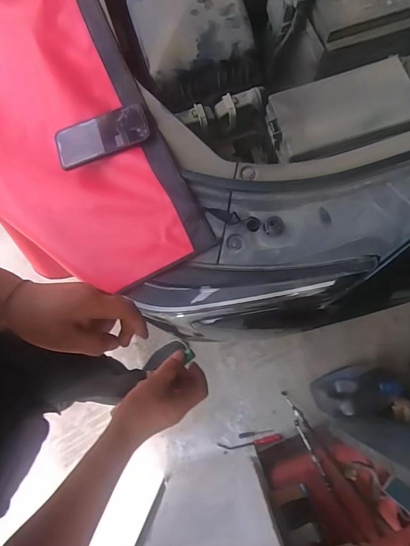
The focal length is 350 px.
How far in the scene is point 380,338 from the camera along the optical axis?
48.56 inches

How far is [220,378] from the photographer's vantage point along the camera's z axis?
1295 mm

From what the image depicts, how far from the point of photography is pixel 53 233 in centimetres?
66.6

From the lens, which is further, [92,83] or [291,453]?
[291,453]

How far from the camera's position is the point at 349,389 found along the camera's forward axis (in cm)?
104.5

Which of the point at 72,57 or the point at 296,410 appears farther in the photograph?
the point at 296,410

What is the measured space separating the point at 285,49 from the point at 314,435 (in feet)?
3.59

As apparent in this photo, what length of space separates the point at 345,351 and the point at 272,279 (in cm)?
81.0

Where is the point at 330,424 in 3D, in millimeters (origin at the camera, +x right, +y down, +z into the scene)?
(408, 494, 1146)

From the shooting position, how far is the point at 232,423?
1.24 m

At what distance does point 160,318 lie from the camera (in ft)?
2.15

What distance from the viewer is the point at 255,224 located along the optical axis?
578 millimetres

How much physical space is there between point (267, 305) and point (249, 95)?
1.277 feet

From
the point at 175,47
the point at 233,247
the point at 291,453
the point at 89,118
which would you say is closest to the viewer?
the point at 233,247

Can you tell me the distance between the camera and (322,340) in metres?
1.25

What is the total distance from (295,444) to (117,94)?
1129 mm

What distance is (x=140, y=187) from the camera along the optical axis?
617 millimetres

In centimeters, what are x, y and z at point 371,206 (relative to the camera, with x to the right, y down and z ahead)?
(25.7, -10.4, 54.5)

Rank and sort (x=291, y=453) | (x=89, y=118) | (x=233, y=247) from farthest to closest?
(x=291, y=453)
(x=89, y=118)
(x=233, y=247)

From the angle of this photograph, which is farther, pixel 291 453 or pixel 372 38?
pixel 291 453

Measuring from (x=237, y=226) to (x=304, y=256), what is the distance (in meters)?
0.12

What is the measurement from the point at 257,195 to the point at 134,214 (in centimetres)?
21.1

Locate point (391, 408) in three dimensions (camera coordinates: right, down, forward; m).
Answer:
(0.551, 0.402, 1.043)
